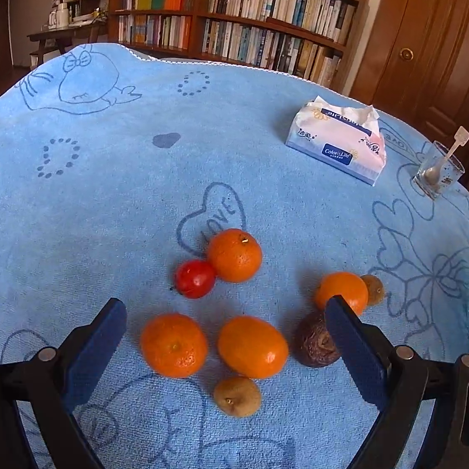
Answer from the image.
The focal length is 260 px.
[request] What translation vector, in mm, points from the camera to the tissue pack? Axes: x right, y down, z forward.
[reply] 141, -106, 275
